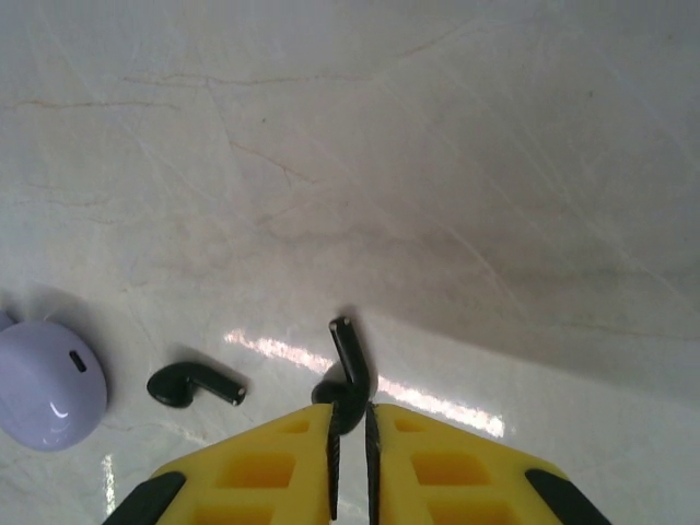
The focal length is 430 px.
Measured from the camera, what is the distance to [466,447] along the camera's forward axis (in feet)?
0.227

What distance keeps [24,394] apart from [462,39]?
0.578 ft

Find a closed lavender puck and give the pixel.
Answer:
(45, 383)

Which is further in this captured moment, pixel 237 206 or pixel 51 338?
pixel 51 338

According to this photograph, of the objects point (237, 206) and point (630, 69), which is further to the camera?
point (237, 206)

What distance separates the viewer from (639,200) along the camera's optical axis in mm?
88

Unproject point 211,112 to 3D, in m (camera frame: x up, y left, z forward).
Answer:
(0.042, 0.036, 0.117)

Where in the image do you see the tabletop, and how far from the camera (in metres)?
(458, 164), 0.098 metres

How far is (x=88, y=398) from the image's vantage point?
15.0 centimetres

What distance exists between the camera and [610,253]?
0.302 ft

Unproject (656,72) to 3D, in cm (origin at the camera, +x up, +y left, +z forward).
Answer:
(3.7, -6.0, 8.1)

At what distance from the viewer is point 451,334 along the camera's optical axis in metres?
0.109

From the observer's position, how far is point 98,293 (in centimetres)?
15.1

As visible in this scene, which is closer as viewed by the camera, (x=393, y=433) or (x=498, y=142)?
(x=393, y=433)

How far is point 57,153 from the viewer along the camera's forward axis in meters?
0.141

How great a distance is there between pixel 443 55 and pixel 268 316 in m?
0.083

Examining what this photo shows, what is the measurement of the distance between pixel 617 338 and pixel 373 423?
0.060 metres

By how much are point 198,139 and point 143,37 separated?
3.2 centimetres

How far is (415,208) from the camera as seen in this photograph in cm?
10.5
